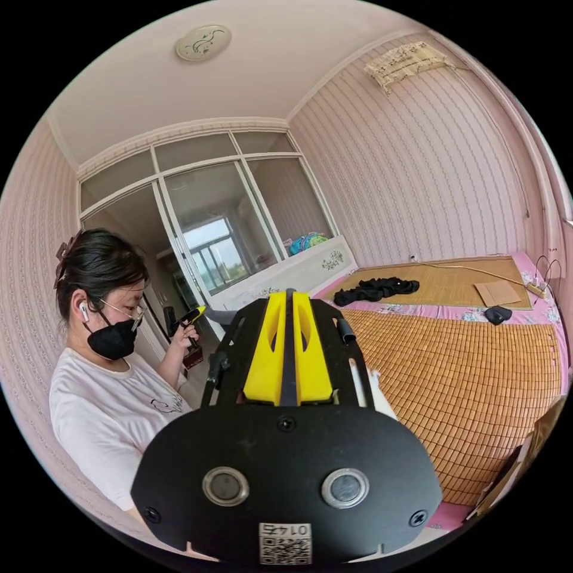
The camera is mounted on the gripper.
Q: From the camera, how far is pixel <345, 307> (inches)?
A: 51.2 in.
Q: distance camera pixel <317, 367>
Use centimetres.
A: 6.7 cm.
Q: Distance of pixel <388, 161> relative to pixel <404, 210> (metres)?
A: 0.533 m.
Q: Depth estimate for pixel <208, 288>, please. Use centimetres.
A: 141.3 cm.
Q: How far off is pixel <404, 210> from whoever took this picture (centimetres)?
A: 133.0 cm.
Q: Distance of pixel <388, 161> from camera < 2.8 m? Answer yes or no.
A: Yes.
